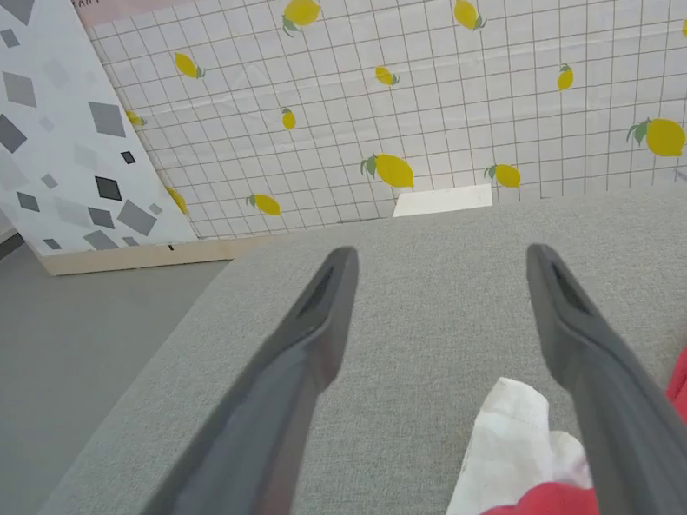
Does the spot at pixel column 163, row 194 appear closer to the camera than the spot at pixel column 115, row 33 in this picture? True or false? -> False.
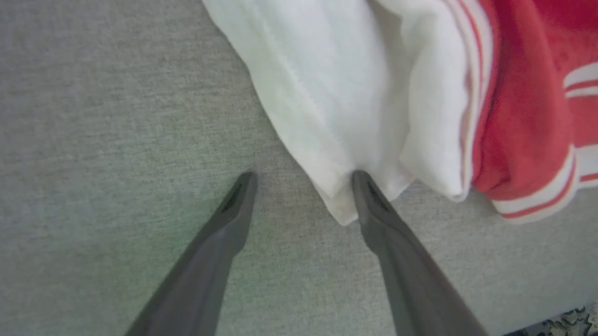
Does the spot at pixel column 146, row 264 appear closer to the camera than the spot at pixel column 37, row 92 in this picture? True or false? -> False.
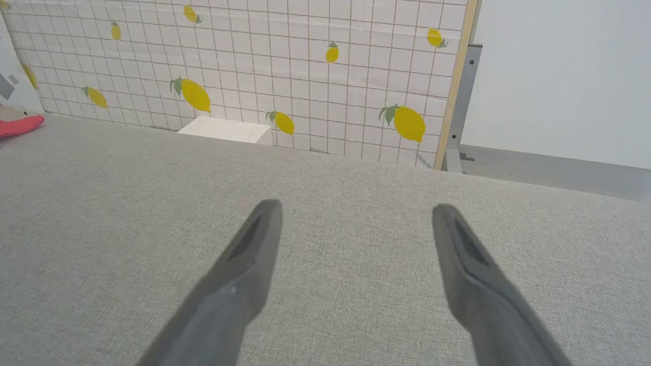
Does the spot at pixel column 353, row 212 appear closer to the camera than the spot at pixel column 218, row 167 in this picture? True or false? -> True.
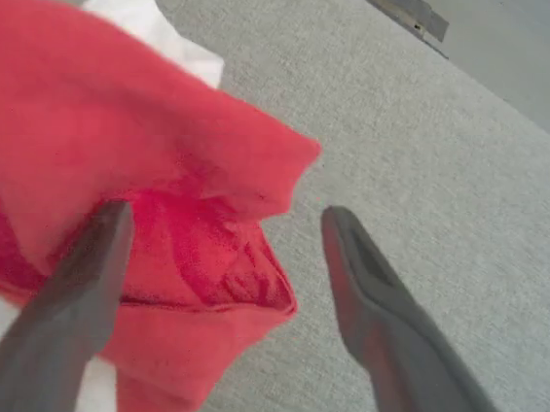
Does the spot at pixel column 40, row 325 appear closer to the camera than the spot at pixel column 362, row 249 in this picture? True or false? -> True.
